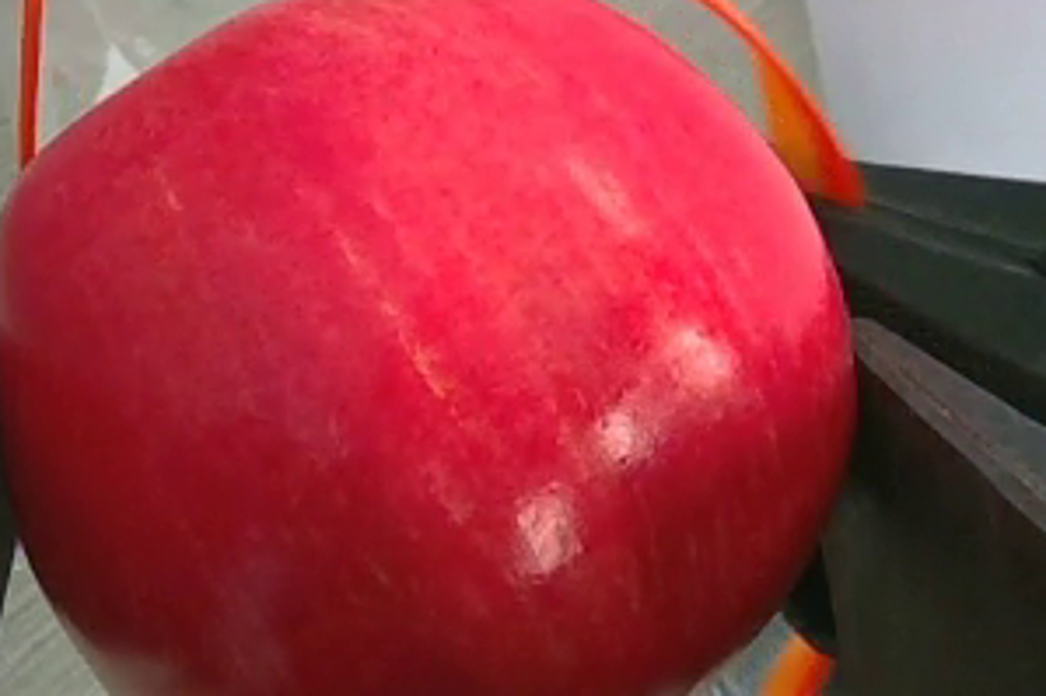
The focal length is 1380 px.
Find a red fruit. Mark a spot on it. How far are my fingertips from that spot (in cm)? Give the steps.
Where the fingertips would meet: at (410, 341), depth ≈ 14.9 cm
Red fruit: at (418, 334), depth ≈ 9.8 cm
Ahead = object depth − fingertip depth = 9.8 − 14.9 = -5.1 cm
Right of the fingertips ≈ 0.1 cm
Down from the fingertips ≈ -0.6 cm
Straight-line distance = √(ahead² + right² + down²) = √((-5.1)² + 0.1² + (-0.6)²) = 5.1 cm
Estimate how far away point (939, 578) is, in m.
0.105
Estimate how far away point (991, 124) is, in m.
0.709
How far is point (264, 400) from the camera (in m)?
0.098
